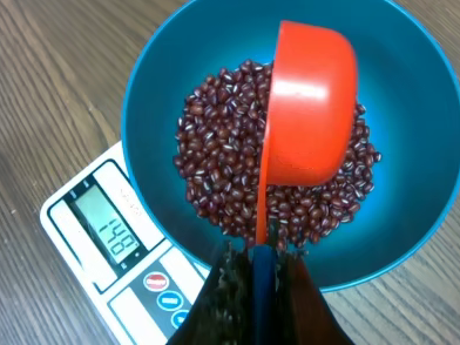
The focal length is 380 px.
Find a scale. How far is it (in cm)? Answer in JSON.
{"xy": [141, 281], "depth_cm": 23.6}
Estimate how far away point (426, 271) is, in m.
0.261
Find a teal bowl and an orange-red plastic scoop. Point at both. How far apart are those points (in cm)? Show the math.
Teal bowl: pixel (220, 32), depth ≈ 23.2 cm
Orange-red plastic scoop: pixel (313, 79), depth ≈ 13.1 cm
Difference across the image ≈ 6.3 cm
Depth difference = 23.2 − 13.1 = 10.1 cm
Total distance = √(difference across the image² + depth difference²) = √(6.3² + 10.1²) = 11.9 cm
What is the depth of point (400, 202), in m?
0.210
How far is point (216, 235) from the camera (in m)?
0.208
